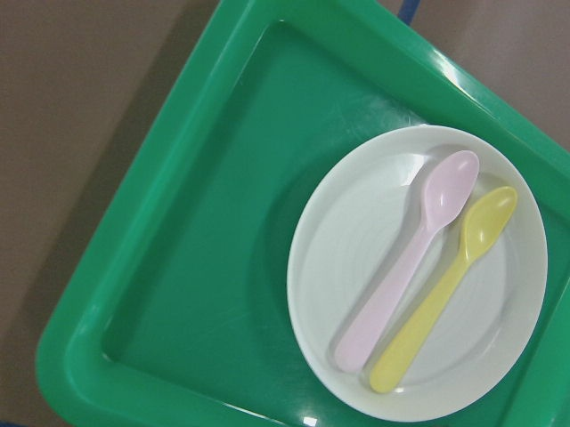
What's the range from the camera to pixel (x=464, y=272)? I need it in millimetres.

268

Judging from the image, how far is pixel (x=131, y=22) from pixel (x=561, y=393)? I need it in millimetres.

372

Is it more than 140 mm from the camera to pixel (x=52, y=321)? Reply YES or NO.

YES

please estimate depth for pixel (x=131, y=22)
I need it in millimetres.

222

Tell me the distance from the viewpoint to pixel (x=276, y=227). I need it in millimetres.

247

